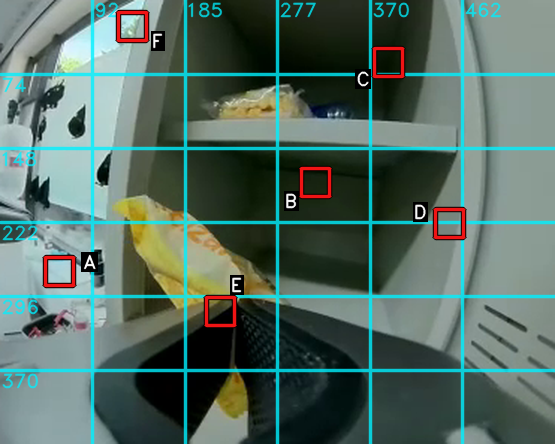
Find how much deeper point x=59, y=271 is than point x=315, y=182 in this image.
56.8 cm

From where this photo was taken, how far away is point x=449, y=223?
15.9 cm

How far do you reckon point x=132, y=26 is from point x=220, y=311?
188.8 cm

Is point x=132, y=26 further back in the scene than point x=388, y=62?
yes

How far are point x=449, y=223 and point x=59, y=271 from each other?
185.5 cm

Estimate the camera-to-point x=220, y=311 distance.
10.2 cm

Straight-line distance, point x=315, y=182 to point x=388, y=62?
31.1 cm

